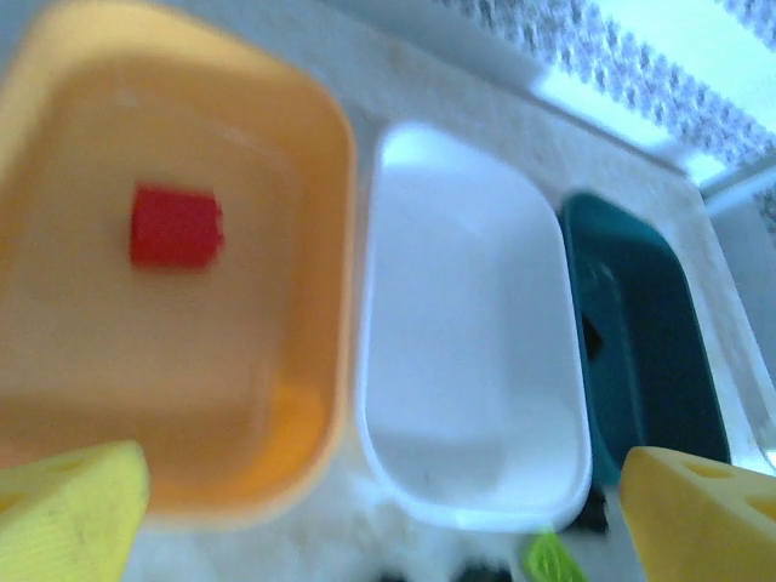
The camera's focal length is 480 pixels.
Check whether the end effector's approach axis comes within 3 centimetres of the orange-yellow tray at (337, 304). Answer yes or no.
no
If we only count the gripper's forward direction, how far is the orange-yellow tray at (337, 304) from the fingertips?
The gripper's remaining advance to be level with the orange-yellow tray at (337, 304) is 14.4 centimetres.
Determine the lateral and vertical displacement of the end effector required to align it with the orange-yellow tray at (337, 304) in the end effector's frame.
The in-plane displacement from the gripper axis to the orange-yellow tray at (337, 304) amounts to 2.3 centimetres to the left and 3.8 centimetres down.
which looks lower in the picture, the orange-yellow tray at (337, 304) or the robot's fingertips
The robot's fingertips are lower in the picture.
